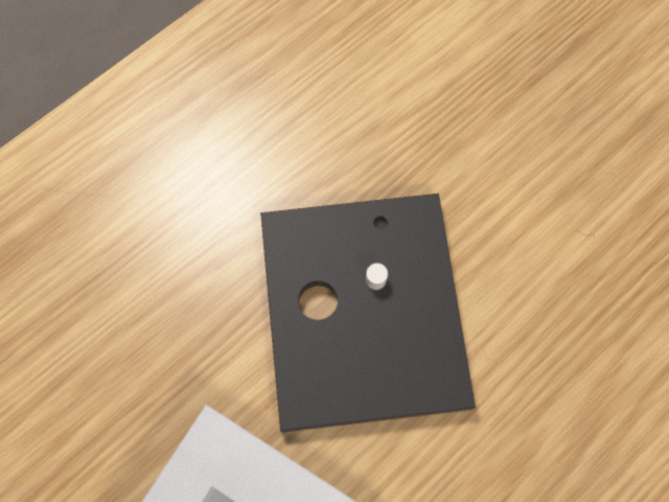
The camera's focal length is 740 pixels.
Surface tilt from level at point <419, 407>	1°
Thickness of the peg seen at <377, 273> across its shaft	0.8 cm
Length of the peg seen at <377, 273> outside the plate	0.9 cm
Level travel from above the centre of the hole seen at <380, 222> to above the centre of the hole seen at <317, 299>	4.1 cm
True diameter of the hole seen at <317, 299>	1.6 cm
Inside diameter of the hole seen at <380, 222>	0.6 cm
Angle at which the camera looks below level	72°
